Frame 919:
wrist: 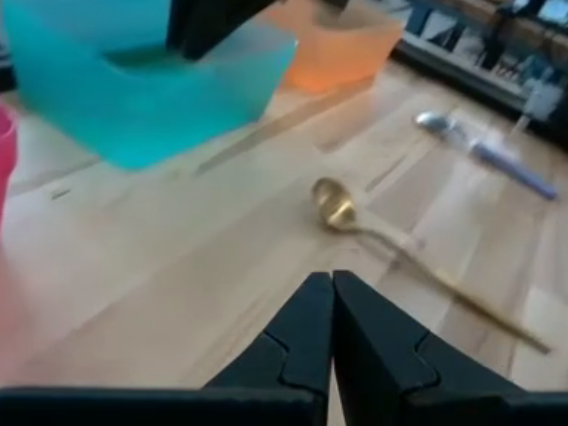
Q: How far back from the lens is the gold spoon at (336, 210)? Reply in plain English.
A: The range from the camera to the gold spoon at (336, 210) is 313 mm.
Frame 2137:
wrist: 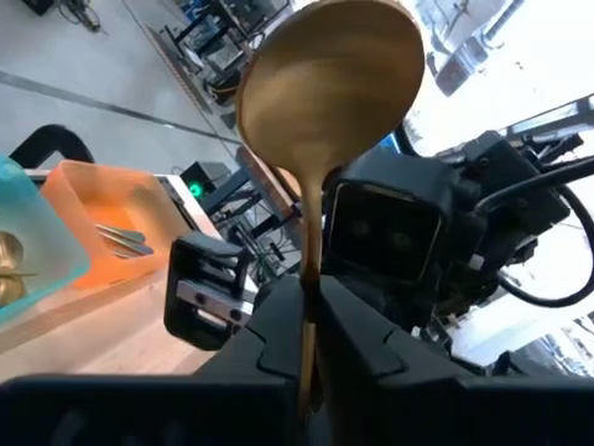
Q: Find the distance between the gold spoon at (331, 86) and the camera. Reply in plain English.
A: The distance between the lens and the gold spoon at (331, 86) is 98 mm.
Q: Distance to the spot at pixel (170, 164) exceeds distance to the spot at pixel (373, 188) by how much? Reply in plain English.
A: Depth-wise, the spot at pixel (170, 164) exceeds the spot at pixel (373, 188) by 3055 mm.
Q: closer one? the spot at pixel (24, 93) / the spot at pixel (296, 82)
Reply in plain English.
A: Between the spot at pixel (24, 93) and the spot at pixel (296, 82), the lens is nearest to the spot at pixel (296, 82).
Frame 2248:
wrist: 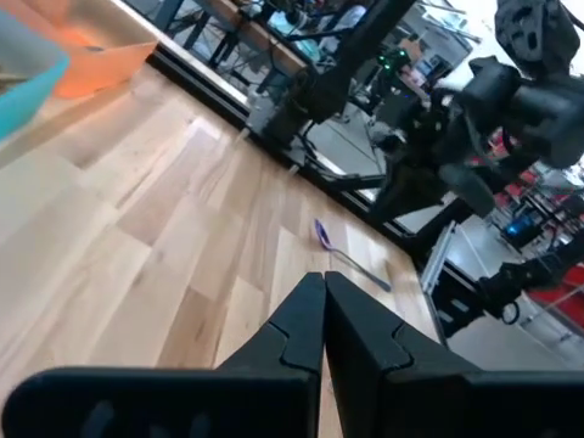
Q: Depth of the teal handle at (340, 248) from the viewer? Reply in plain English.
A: The estimated depth of the teal handle at (340, 248) from the camera is 620 mm.
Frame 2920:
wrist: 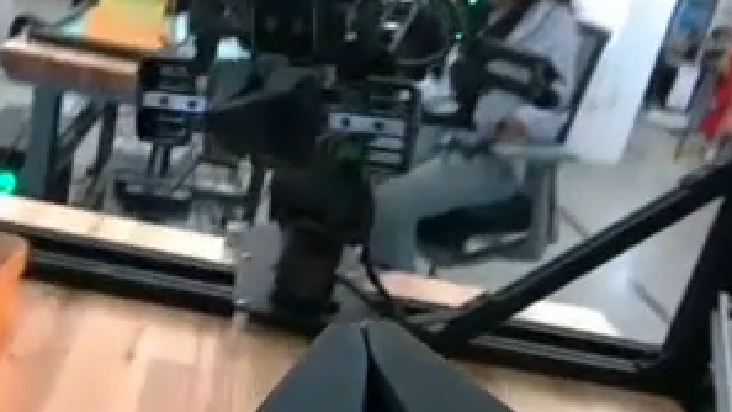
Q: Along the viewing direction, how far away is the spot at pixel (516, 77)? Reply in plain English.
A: The camera is separated from the spot at pixel (516, 77) by 1766 mm.
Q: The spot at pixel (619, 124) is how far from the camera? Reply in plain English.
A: The distance from the camera to the spot at pixel (619, 124) comes out to 5370 mm.
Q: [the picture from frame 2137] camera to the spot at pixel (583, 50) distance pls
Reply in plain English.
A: The spot at pixel (583, 50) appears at a camera distance of 3178 mm.
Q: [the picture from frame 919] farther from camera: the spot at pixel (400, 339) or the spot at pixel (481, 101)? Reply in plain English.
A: Of the spot at pixel (400, 339) and the spot at pixel (481, 101), the one sitting further away is the spot at pixel (481, 101).
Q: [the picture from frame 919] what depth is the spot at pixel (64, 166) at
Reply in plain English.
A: The scene depth at the spot at pixel (64, 166) is 285 mm.
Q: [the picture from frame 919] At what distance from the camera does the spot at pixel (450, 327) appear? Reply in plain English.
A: The depth of the spot at pixel (450, 327) is 276 mm.
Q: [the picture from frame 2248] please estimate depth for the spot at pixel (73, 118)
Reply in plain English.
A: From where the picture was taken, the spot at pixel (73, 118) is about 420 mm away.
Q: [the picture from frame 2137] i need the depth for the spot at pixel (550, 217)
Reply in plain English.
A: The spot at pixel (550, 217) sits 211 mm from the camera.
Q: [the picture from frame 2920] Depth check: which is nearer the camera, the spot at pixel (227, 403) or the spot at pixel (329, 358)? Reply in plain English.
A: Between the spot at pixel (227, 403) and the spot at pixel (329, 358), the one closer to the camera is the spot at pixel (329, 358).
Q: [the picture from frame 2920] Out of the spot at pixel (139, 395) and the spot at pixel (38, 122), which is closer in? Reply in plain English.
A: Between the spot at pixel (139, 395) and the spot at pixel (38, 122), the one that comes first in depth is the spot at pixel (139, 395).
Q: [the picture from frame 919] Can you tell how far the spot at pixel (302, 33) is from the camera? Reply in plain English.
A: The spot at pixel (302, 33) is at a depth of 456 mm.
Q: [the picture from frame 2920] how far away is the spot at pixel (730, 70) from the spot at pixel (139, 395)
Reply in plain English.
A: A string stretched from the spot at pixel (139, 395) to the spot at pixel (730, 70) would measure 5452 mm.
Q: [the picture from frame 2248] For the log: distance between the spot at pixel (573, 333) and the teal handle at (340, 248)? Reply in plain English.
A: The 3D distance between the spot at pixel (573, 333) and the teal handle at (340, 248) comes to 3932 mm.
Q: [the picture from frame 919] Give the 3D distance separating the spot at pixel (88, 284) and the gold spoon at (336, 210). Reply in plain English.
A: The distance separating the spot at pixel (88, 284) and the gold spoon at (336, 210) is roughly 158 mm.
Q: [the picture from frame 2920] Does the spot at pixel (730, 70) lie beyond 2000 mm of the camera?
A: yep
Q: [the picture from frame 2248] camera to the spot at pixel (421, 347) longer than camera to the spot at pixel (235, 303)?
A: nope
